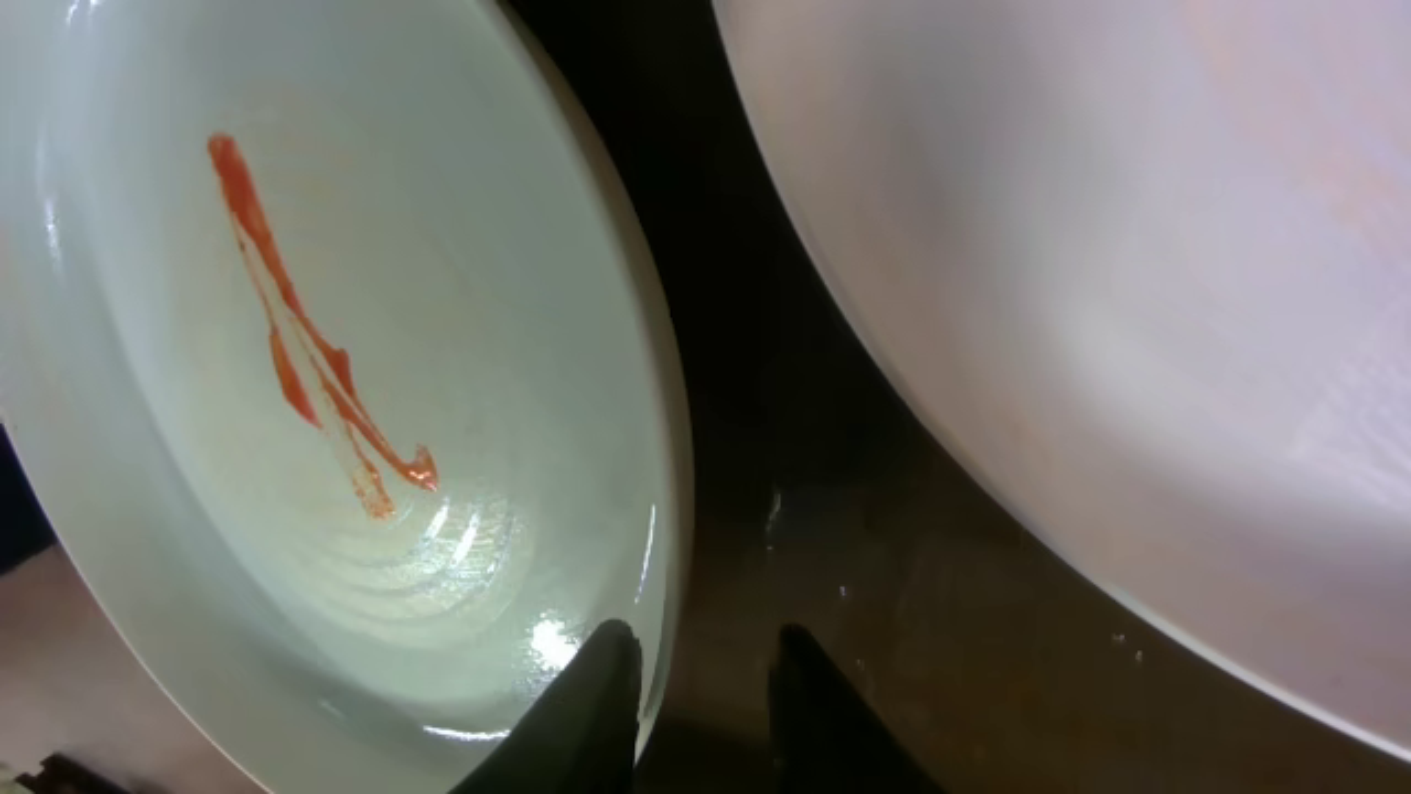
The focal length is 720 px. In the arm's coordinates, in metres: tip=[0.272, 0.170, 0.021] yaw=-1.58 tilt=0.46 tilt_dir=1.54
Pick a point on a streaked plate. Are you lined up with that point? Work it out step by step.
Streaked plate: at (331, 378)
Where the gripper would land: (778, 540)
Gap right in the image ≈ -0.091 m
Gap up in the image ≈ 0.015 m
Image right, in the arm's axes = (cos(yaw), sin(yaw)) = (cos(-1.58), sin(-1.58)) = (-0.009, -1.000)
Image up, in the arm's axes = (-sin(yaw), cos(yaw)) = (1.000, -0.009)
Move = gap right × image right + gap up × image up = -0.091 × (-0.009, -1.000) + 0.015 × (1.000, -0.009) = (0.016, 0.091) m
Goal = tip + move = (0.272, 0.170) + (0.016, 0.091) = (0.288, 0.261) m
Length of the move = √(0.016² + 0.091²) = 0.092 m
Lined up (within 0.02 m)? 0.092 ≥ 0.02, so no
